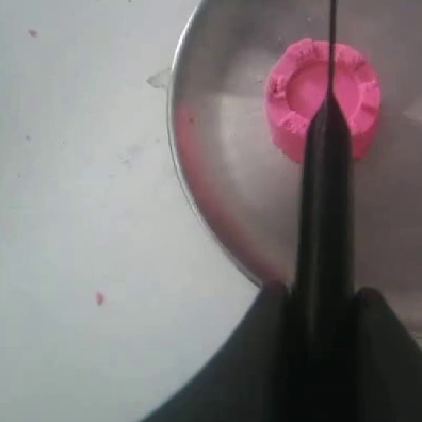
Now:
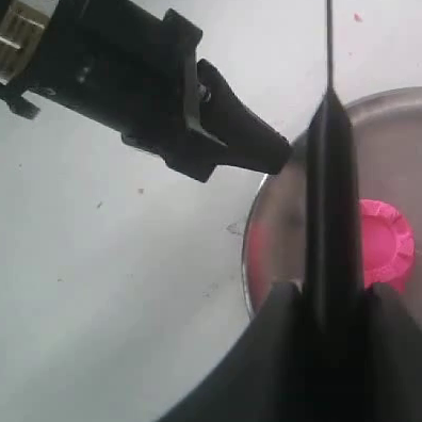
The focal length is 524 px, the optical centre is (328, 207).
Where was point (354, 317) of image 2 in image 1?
on the gripper
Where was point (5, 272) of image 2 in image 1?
out of view
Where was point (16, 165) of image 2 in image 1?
out of view
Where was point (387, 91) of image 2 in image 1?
out of view
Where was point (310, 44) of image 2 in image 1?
out of view
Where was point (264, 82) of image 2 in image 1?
out of view
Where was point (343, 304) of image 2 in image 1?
on the gripper
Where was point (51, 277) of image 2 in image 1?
out of view
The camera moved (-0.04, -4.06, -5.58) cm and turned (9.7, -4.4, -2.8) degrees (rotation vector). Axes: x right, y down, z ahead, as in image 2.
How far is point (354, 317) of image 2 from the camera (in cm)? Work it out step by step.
In image 1: it moves with the camera, so can't triangulate
Estimated depth ≈ 11.2 cm
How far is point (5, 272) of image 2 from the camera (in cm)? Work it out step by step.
In image 1: out of view, so can't triangulate
Estimated depth ≈ 39.8 cm
